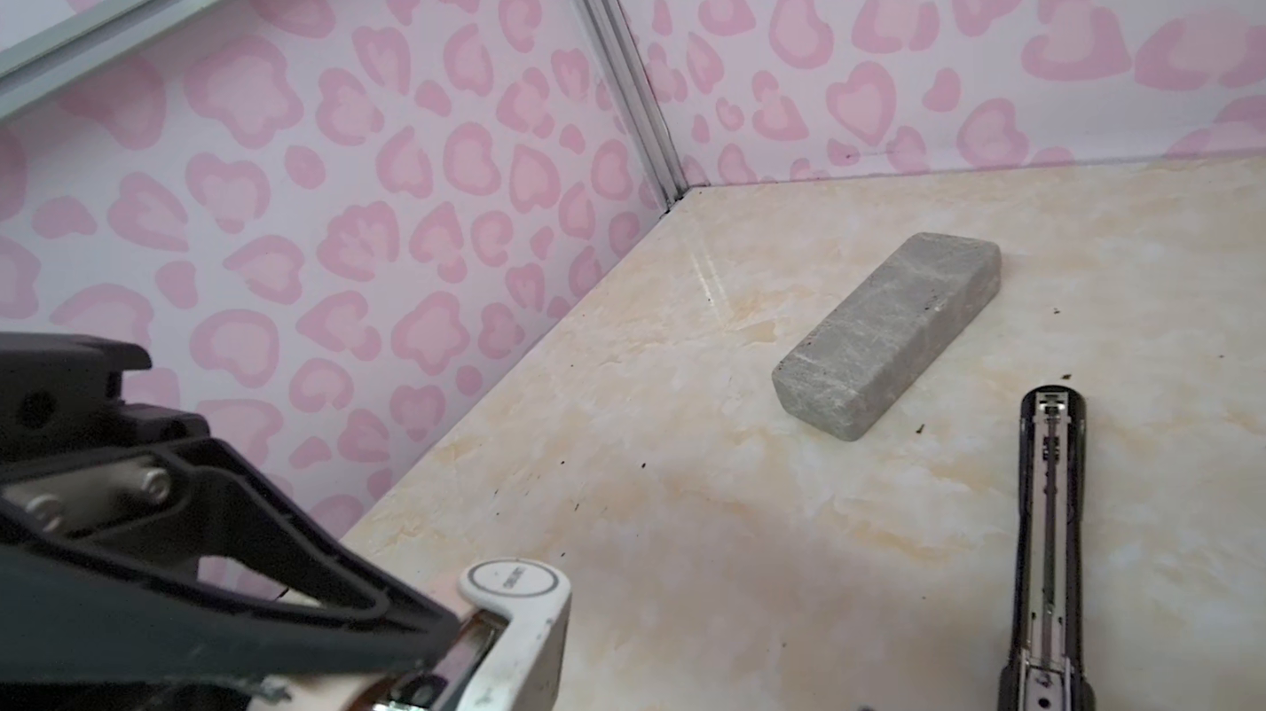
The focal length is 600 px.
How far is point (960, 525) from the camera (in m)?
0.31
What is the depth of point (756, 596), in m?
0.33
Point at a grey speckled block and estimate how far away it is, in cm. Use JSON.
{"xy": [923, 295], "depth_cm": 38.7}
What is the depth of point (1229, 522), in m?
0.26
